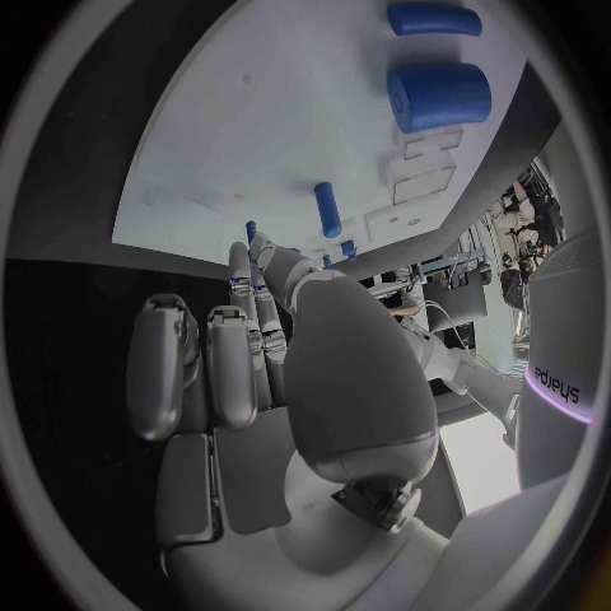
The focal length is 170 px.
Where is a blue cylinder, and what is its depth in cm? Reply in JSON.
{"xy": [327, 209], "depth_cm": 12.9}
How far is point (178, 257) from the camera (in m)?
0.22
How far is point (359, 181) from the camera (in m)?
0.15
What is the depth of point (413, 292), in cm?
133.4
